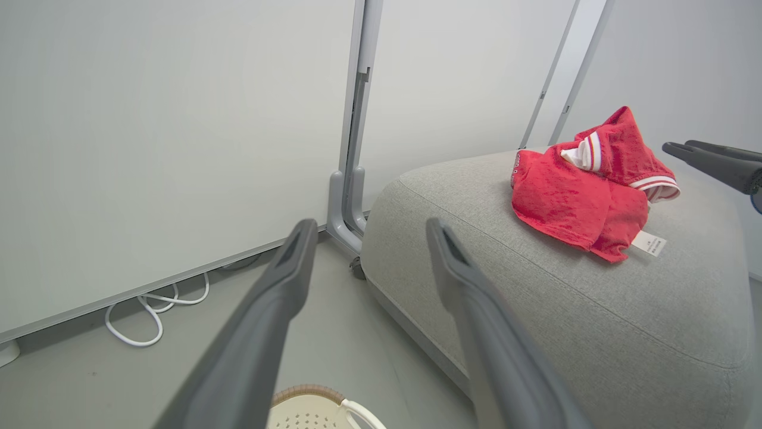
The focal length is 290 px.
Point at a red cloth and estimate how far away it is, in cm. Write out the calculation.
Pixel: (586, 183)
Edges: (537, 229), (651, 151)
Span in pixels = √((651 − 537)² + (229 − 151)²) = 138 px
Physical span ≈ 18.8 cm
Distance from the camera = focal length × physical span ÷ span in pixels = 290 × 18.8 ÷ 138 = 39.5 cm
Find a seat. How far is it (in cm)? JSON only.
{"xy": [639, 323], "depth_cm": 29.4}
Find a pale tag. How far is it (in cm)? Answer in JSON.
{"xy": [646, 242], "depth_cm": 38.9}
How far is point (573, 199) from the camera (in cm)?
37.1
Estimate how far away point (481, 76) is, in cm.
99.0
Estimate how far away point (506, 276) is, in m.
0.377
